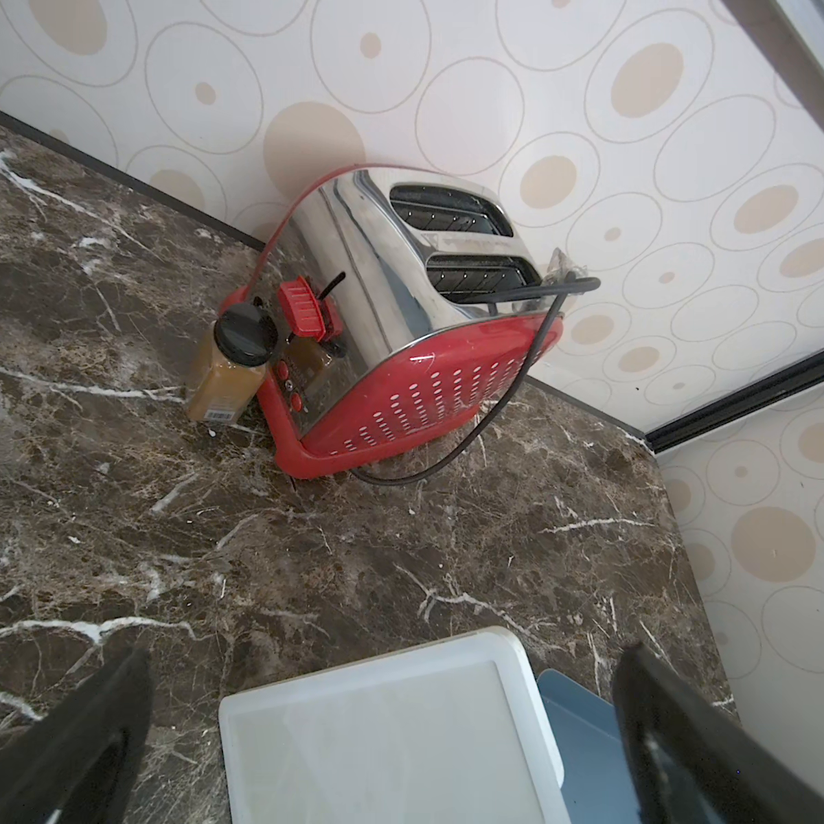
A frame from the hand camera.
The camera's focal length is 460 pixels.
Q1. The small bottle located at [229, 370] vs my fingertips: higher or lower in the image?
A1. The small bottle located at [229, 370] is higher in the image.

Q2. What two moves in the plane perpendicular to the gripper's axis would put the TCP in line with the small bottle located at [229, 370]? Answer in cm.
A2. It's 10.8 centimeters left and 3.5 centimeters down.

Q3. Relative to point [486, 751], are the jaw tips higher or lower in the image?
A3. In the image, the jaw tips appear higher than point [486, 751].

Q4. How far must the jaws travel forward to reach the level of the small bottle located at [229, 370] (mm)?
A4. 242 millimeters from the fingertips.

